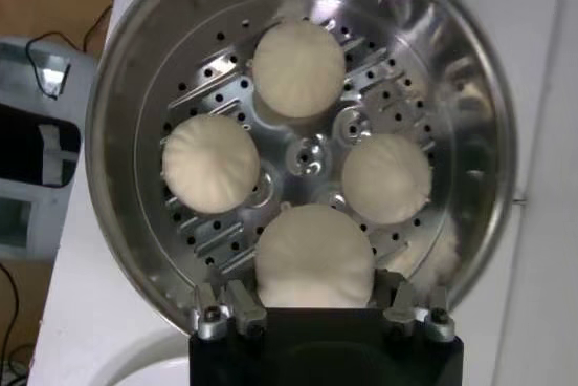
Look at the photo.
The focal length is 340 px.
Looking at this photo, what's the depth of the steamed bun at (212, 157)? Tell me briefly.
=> From the viewpoint of this photo, the steamed bun at (212, 157) is 24.4 cm away.
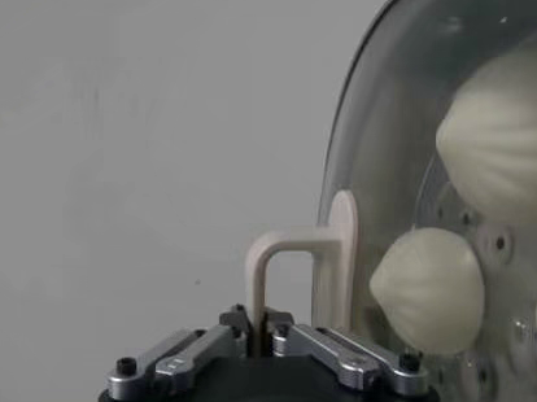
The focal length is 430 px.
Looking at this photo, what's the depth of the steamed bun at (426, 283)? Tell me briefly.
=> From the viewpoint of this photo, the steamed bun at (426, 283) is 23.9 cm away.
